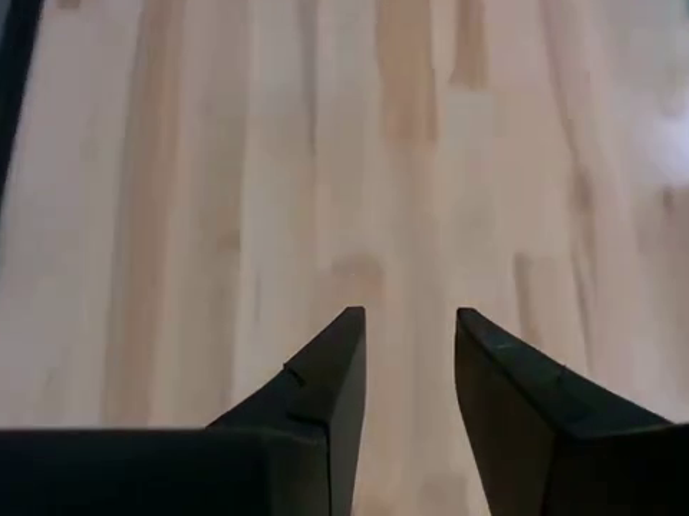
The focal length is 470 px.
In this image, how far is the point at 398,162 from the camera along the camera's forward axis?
1.046ft

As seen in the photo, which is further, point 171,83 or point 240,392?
point 171,83

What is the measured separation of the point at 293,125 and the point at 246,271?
0.106m

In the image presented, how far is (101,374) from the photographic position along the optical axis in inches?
10.55

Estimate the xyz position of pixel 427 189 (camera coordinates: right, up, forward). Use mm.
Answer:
(56, 46, 315)

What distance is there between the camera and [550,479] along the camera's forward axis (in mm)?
61

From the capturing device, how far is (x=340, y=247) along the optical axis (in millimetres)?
299

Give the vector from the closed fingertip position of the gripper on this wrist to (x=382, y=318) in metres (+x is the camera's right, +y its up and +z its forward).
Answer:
(0.006, -0.019, 0.180)

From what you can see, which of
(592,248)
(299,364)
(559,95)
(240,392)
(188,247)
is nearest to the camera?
(299,364)

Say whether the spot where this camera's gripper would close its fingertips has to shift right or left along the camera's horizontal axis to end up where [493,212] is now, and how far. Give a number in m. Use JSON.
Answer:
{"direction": "right", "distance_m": 0.084}

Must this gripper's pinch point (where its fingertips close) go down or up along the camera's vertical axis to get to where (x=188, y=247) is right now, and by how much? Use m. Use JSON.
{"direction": "up", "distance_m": 0.025}

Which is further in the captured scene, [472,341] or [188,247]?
[188,247]

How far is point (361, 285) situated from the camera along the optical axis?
0.961 ft

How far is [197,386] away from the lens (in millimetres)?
270

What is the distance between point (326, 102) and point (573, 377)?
29.1 centimetres

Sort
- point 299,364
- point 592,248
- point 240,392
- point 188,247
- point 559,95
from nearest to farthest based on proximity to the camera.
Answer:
point 299,364
point 240,392
point 188,247
point 592,248
point 559,95

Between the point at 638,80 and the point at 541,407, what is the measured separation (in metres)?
0.394

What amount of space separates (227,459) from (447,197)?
296mm

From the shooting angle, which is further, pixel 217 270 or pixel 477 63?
pixel 477 63

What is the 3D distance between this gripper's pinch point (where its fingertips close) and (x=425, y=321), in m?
0.186

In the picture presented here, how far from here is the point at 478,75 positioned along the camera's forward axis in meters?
0.344

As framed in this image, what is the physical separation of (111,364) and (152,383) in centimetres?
2.5

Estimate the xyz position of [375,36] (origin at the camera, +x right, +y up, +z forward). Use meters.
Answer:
(0.023, 0.165, 0.347)

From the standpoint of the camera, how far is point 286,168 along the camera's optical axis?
1.021 ft

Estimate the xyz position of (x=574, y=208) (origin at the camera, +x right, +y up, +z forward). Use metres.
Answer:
(0.163, 0.035, 0.320)

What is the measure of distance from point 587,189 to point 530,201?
47 millimetres

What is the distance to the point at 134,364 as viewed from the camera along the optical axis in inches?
10.66
